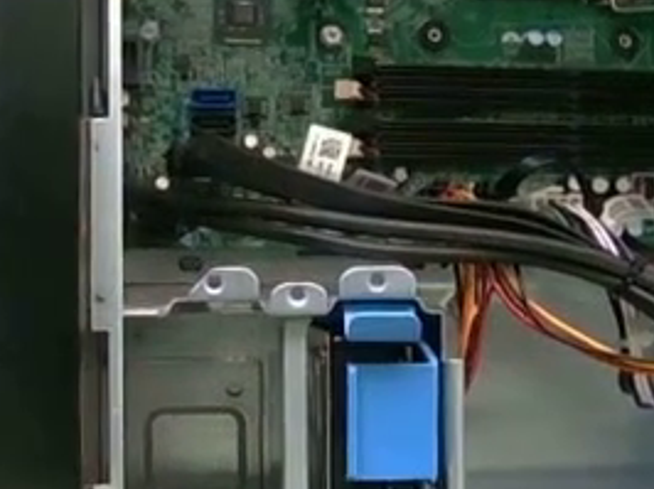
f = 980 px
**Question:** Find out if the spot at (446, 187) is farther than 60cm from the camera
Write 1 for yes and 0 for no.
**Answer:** 0

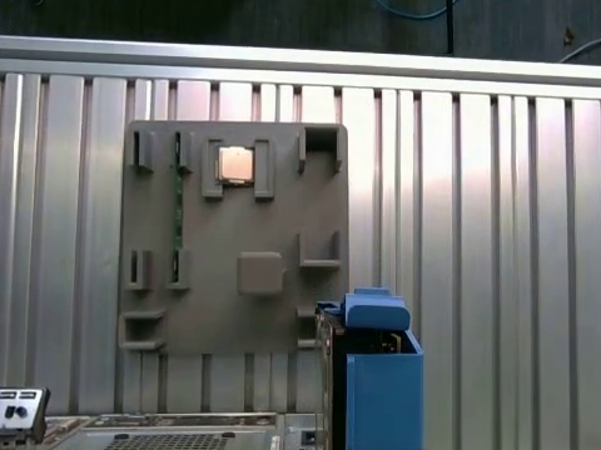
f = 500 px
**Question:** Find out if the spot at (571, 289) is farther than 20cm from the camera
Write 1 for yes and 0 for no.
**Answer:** 1

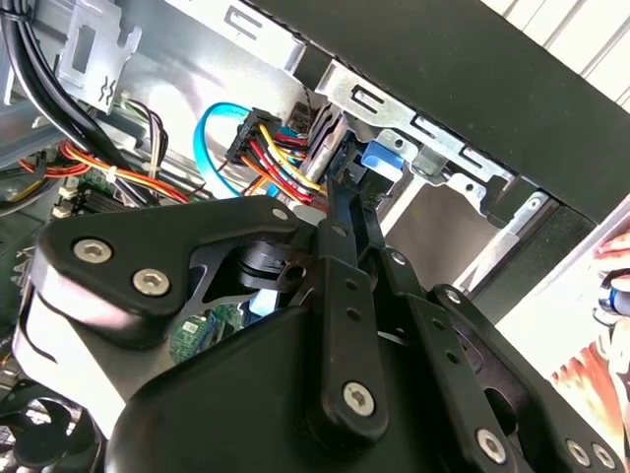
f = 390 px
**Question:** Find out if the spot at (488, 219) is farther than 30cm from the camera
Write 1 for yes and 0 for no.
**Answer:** 0

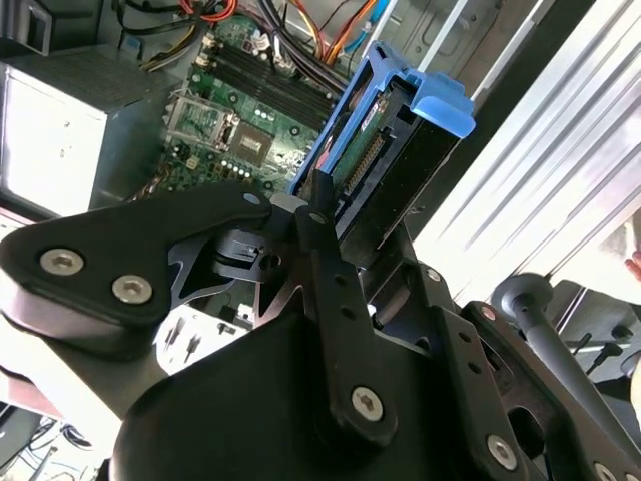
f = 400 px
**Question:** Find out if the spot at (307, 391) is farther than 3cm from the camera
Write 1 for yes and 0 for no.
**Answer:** 1

